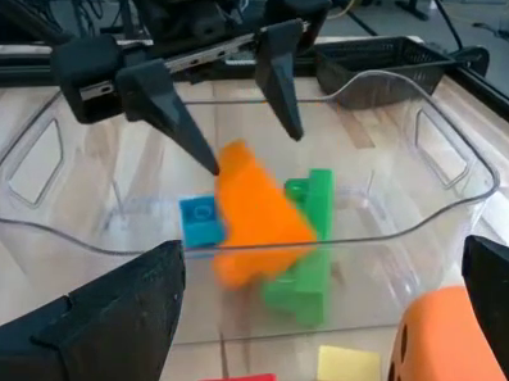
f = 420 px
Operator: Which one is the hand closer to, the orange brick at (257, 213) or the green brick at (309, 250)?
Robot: The green brick.
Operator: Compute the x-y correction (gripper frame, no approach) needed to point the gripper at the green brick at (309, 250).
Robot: 0.3 cm to the left, then 4.1 cm down.
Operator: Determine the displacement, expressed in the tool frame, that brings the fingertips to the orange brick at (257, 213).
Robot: 3.2 cm to the left, then 4.5 cm down, then 13.6 cm forward.
